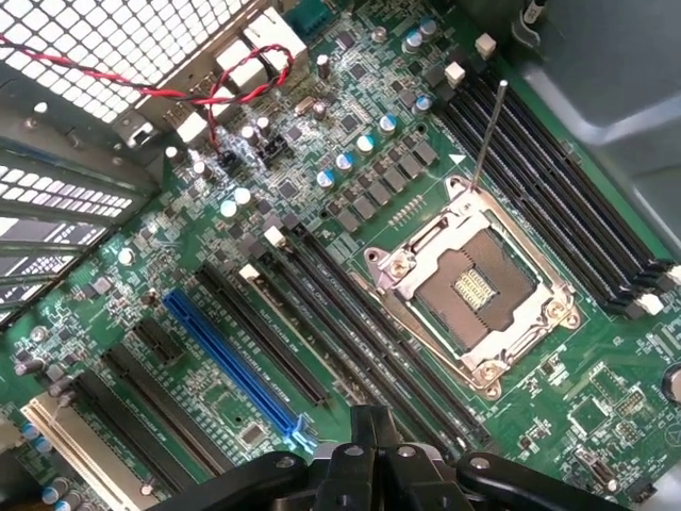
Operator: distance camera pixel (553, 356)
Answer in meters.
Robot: 0.219 meters
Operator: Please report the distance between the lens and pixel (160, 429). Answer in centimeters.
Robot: 21.2 centimeters
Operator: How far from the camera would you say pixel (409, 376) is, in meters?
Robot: 0.213 meters
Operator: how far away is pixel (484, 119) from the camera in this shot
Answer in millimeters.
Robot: 211 millimeters
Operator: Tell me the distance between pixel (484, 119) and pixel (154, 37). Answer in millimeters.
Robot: 154 millimeters
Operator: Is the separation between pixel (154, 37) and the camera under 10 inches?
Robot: yes
